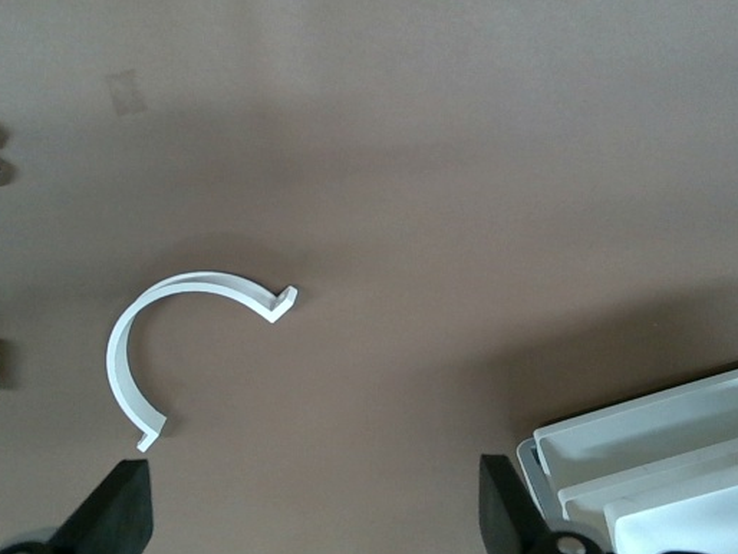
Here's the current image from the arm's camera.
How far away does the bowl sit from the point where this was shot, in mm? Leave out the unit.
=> no bowl in this image
Not the pixel distance, the real one: how far is pixel <533, 26> from pixel <276, 306>, in mm? Leave out the unit.
=> 277
From this vantage point, how far off is the white curved clip, in mm? Leave out the unit.
=> 458
